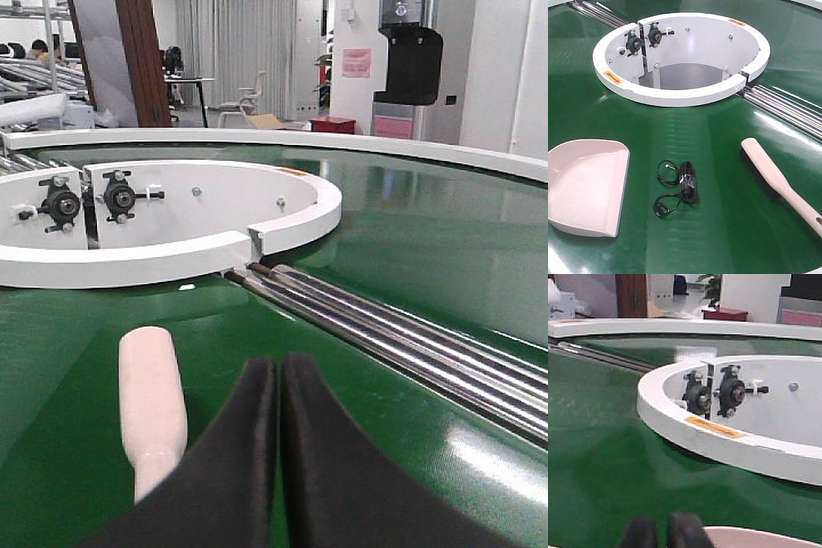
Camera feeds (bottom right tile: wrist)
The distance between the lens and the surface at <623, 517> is 53.5 cm.
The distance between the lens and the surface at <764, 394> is 116.5 cm.
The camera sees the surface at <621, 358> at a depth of 126.2 cm.
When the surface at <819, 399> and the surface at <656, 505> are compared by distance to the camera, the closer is the surface at <656, 505>.
